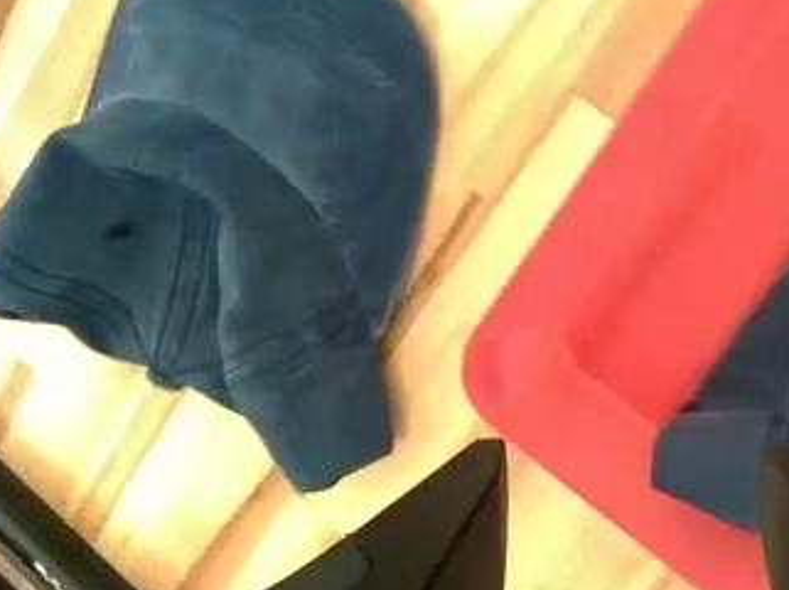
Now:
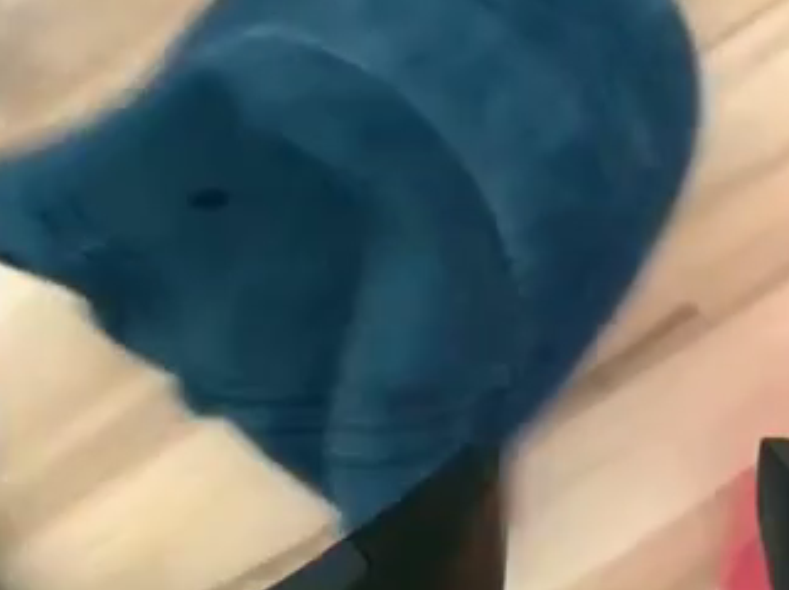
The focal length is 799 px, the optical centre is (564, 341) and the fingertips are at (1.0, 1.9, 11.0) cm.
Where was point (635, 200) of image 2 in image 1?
[392, 126]
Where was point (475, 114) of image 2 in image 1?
[241, 104]
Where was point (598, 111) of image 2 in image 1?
[333, 72]
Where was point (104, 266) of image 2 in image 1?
[72, 301]
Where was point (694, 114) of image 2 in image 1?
[422, 43]
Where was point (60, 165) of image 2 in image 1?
[10, 238]
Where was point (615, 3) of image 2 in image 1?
out of view
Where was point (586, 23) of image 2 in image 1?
[298, 9]
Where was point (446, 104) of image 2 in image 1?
[221, 105]
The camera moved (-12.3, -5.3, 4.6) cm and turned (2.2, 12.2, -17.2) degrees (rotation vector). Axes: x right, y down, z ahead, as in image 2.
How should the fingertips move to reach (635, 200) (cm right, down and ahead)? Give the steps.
Match in image 1: (392, 126)
Lens distortion: small
Corrected for the turn = (392, 126) rotated by (-2.2, -12.2, 17.2) degrees = (281, 77)
Disparity in x = 281 - 635 = -354 px
Pixels from centre = 281 - 564 = -283 px
Depth = (focal length · move right - pixels from centre · move ahead) / disparity = (799 · (-12.3) - (-283) · 4.6) / (-354) = (-9827.7 - (-1301.8)) / (-354) = -8525.9 / (-354) = 24.1 cm
Right of the camera = (x - centre x) · depth / focal length = (635 - 564) · 24.1 / 799 = 2.1 cm
Down from the camera = (y - centre y) · depth / focal length = (200 - 341) · 24.1 / 799 = -4.3 cm
Offset = (right, down, depth) - fingertips = (2.1, -4.3, 24.1) - (1.0, 1.9, 11.0) = (1.1, -6.2, 13.1) cm
Is that point where the fingertips would close? no
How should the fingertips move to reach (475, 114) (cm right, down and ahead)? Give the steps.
Match in image 1: (241, 104)
Lens distortion: small
Corrected for the turn = (241, 104) rotated by (-2.2, -12.2, 17.2) degrees = (123, -6)
Disparity in x = 123 - 475 = -352 px
Pixels from centre = 123 - 564 = -441 px
Depth = (focal length · move right - pixels from centre · move ahead) / disparity = (799 · (-12.3) - (-441) · 4.6) / (-352) = (-9827.7 - (-2028.6)) / (-352) = -7799.1 / (-352) = 22.2 cm
Right of the camera = (x - centre x) · depth / focal length = (475 - 564) · 22.2 / 799 = -2.5 cm
Down from the camera = (y - centre y) · depth / focal length = (114 - 341) · 22.2 / 799 = -6.3 cm
Offset = (right, down, depth) - fingertips = (-2.5, -6.3, 22.2) - (1.0, 1.9, 11.0) = (-3.5, -8.2, 11.2) cm
Is that point where the fingertips would close? no
